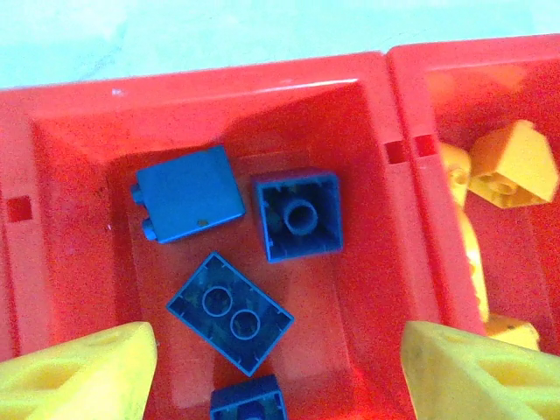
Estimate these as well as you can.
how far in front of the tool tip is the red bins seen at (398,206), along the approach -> Close to 2.9 cm.
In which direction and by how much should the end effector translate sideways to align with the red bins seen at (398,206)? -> From here, 3.8 cm to the right.
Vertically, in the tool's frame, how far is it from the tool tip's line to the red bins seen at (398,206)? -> That's 2.7 cm up, gripper frame.
